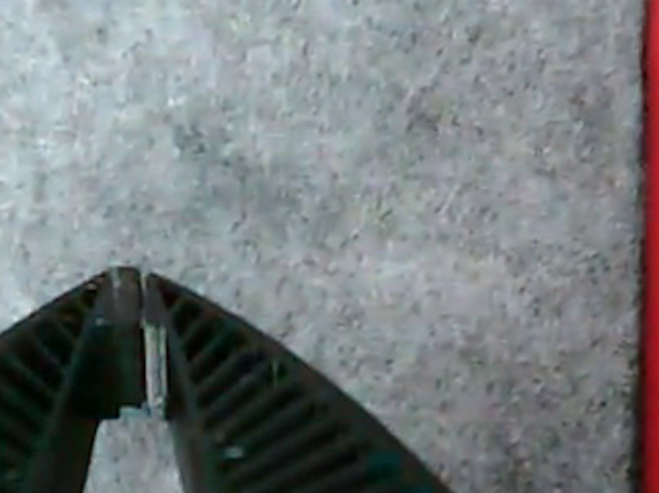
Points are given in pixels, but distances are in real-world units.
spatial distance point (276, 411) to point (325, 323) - 1.7 inches
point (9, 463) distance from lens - 3.6 inches
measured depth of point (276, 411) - 4.0 inches
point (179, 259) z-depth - 5.3 inches
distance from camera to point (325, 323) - 5.6 inches
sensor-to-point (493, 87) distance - 5.7 inches
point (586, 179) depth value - 5.9 inches
